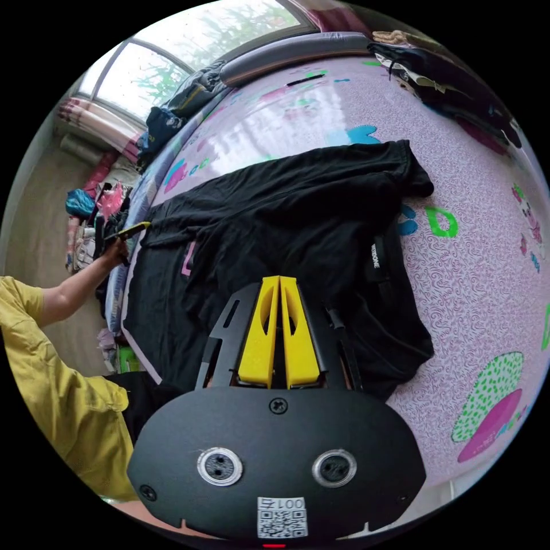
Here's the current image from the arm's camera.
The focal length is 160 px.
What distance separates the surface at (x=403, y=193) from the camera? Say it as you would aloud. fifteen centimetres
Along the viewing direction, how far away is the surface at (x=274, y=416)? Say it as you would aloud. four centimetres
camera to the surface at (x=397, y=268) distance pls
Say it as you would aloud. thirteen centimetres
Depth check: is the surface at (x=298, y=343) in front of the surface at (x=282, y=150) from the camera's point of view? yes
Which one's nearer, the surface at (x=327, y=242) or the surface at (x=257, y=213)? the surface at (x=327, y=242)
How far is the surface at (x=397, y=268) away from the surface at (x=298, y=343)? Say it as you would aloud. thirteen centimetres
